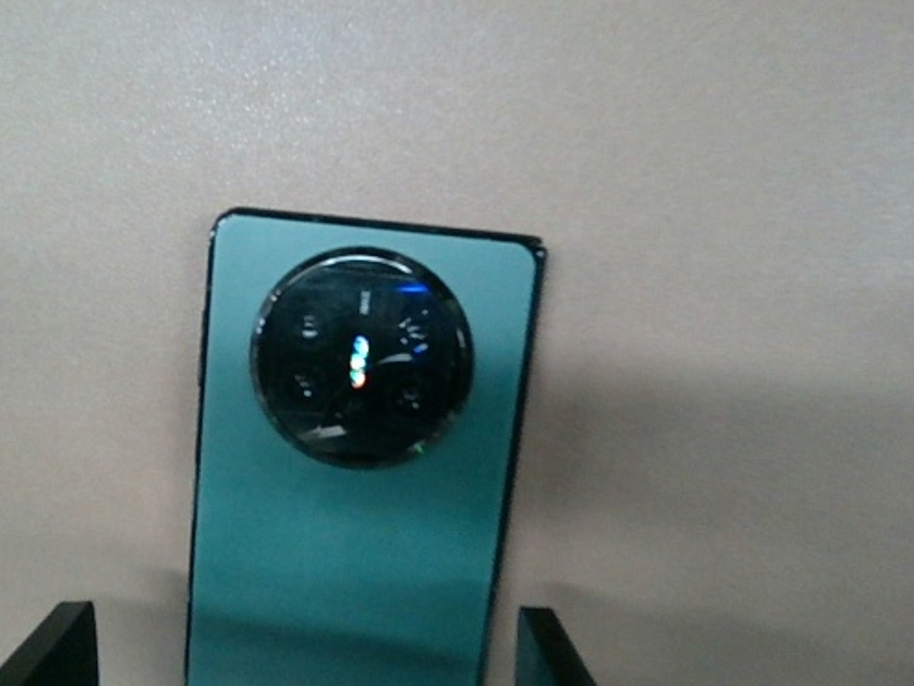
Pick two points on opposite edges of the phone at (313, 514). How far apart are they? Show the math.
True size ≈ 7.0 cm
Edges: (196, 504), (501, 532)
Size in pixels = √((501 - 196)² + (532 - 504)²) = 306 px
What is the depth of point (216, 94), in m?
0.159
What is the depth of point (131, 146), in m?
0.162
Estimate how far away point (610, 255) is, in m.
0.155
